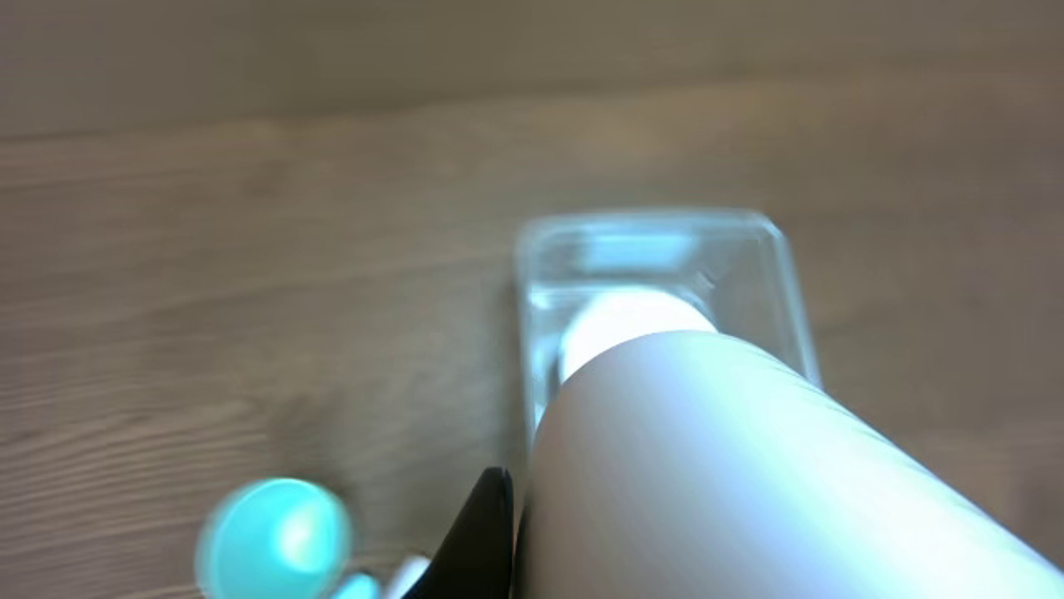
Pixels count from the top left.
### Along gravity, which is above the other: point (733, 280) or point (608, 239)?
point (608, 239)

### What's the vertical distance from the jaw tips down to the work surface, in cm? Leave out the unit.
33.3

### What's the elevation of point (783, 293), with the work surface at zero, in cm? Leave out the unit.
9.6

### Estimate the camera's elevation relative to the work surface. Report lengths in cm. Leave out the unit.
43.3

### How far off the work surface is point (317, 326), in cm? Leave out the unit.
0.0

